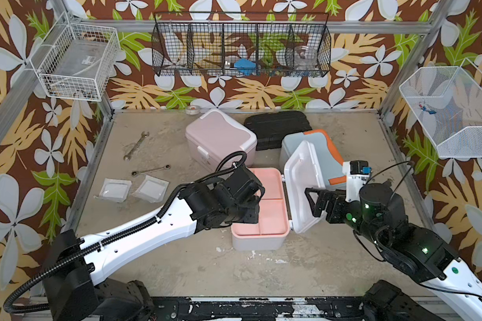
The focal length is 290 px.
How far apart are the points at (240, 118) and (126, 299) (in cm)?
79.6
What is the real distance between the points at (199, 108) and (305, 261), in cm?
73.2
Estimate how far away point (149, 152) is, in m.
1.100
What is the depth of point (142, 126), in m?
1.194
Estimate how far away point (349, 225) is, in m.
0.609
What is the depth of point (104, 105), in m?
1.225
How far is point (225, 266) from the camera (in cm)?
84.2
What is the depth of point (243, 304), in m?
0.786
